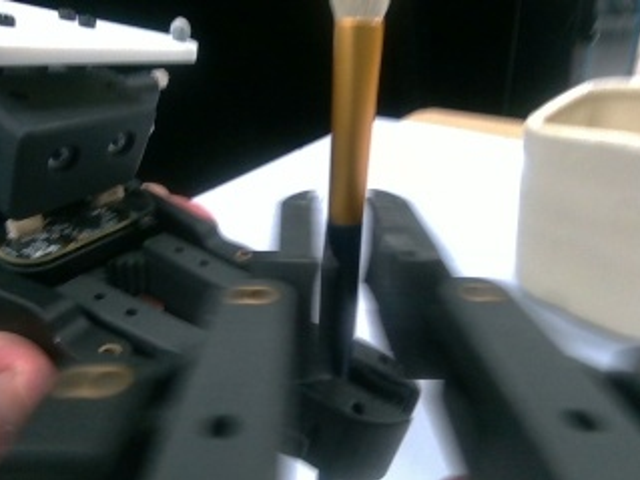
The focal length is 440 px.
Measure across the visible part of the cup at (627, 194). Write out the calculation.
True size ≈ 13.5 cm
Opposite edges: (618, 334), (636, 78)
Size in the image = √((636 - 618)² + (334 - 78)²) = 257 px
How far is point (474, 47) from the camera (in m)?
1.241
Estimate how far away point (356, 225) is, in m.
0.085
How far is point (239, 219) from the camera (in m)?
0.412
